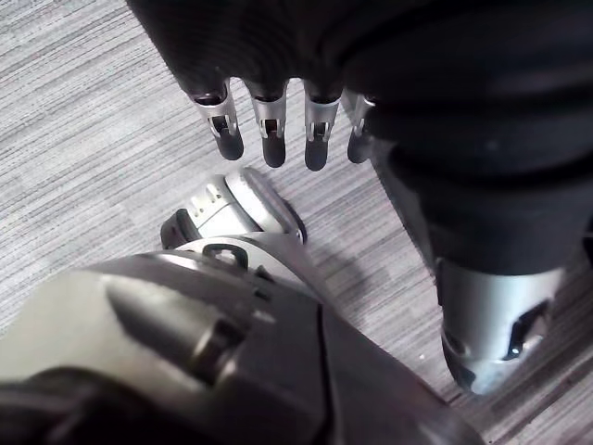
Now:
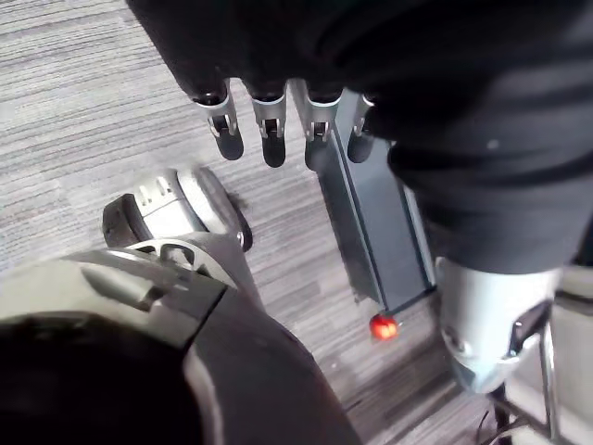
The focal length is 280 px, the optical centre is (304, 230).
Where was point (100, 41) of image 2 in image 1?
[134, 65]
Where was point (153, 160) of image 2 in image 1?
[199, 170]
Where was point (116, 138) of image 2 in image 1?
[163, 155]
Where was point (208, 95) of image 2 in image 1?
on the gripper
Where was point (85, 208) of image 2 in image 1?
[148, 225]
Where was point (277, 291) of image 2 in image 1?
[342, 283]
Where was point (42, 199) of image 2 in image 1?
[110, 224]
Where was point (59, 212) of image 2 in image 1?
[127, 233]
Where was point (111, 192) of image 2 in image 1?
[167, 207]
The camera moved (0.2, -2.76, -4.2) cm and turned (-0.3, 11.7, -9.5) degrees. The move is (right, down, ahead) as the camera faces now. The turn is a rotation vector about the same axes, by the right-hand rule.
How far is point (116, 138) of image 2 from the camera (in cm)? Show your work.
Same point in image 1: (163, 155)
Lens distortion: small
With the camera's turn undone = (163, 155) rotated by (0.3, -11.7, 9.5) degrees = (99, 113)
Shift in y = 113 - 138 = -25 px
Pixels from centre = 113 - 230 = -117 px
Depth = (focal length * move down - pixels from centre * move ahead) / shift = (280 * (-2.76) - (-117) * (-4.2)) / (-25) = (-772.8 - 491.4) / (-25) = -1264.2 / (-25) = 50.6 cm
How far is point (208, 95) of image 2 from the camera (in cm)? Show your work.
Same point in image 1: it moves with the camera, so can't triangulate
Estimated depth ~ 10.5 cm
